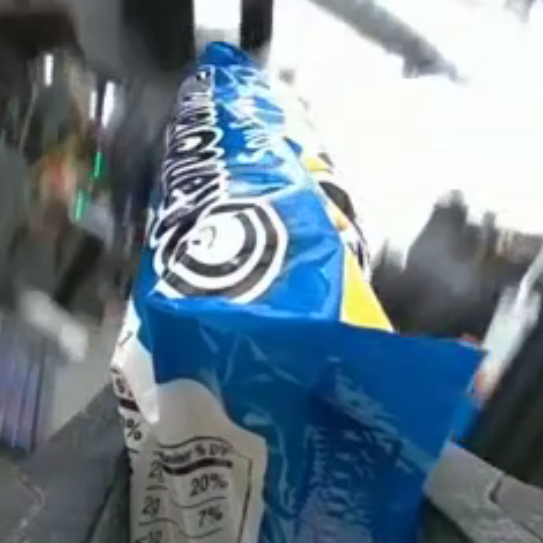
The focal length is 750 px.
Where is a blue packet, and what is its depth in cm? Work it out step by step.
Location: (264, 363)
Edge pixels: (113, 360), (448, 438)
Size in the image = sqrt((448 - 113)**2 + (438 - 360)**2) = 344 px
Actual size ~ 3.4 cm
Depth = focal length * actual size / size in the image = 750 * 3.4 / 344 = 7.4 cm
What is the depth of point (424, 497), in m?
0.074
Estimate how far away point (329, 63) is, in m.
3.703
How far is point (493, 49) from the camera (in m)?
3.425
